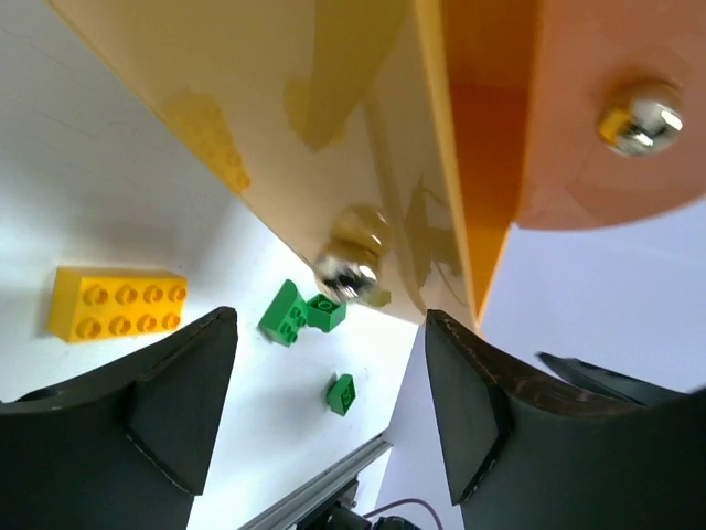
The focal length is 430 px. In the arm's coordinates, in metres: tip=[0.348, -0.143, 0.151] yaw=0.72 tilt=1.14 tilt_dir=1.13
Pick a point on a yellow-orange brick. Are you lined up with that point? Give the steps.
Yellow-orange brick: pixel (96, 303)
Spot straight below the gripper: (78, 240)
Gap right in the picture ≈ -0.012 m (as if seen from straight overhead; perspective puts the point's pixel right of the landing spot)
Gap up in the picture ≈ -0.023 m
Picture right, in the arm's axes = (cos(yaw), sin(yaw)) = (cos(0.72), sin(0.72)) = (0.752, 0.659)
Picture up, in the arm's axes = (-sin(yaw), cos(yaw)) = (-0.659, 0.752)
Move = gap right · picture right + gap up · picture up = -0.012 · (0.752, 0.659) + (-0.023) · (-0.659, 0.752) = (0.006, -0.025) m
Target = tip + move = (0.348, -0.143) + (0.006, -0.025) = (0.354, -0.168) m
Distance to move = √(0.006² + (-0.025)²) = 0.026 m
Lined up (within 0.02 m)? 0.026 ≥ 0.02, so no
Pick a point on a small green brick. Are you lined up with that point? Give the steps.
Small green brick: pixel (282, 319)
Spot straight below the gripper: (78, 240)
Gap right in the picture ≈ 0.127 m
Gap up in the picture ≈ -0.123 m
Picture right, in the arm's axes = (cos(yaw), sin(yaw)) = (cos(0.72), sin(0.72)) = (0.752, 0.659)
Picture up, in the arm's axes = (-sin(yaw), cos(yaw)) = (-0.659, 0.752)
Move = gap right · picture right + gap up · picture up = 0.127 · (0.752, 0.659) + (-0.123) · (-0.659, 0.752) = (0.177, -0.009) m
Target = tip + move = (0.348, -0.143) + (0.177, -0.009) = (0.525, -0.152) m
Distance to move = √(0.177² + (-0.009)²) = 0.177 m
Lined up (within 0.02 m)? 0.177 ≥ 0.02, so no
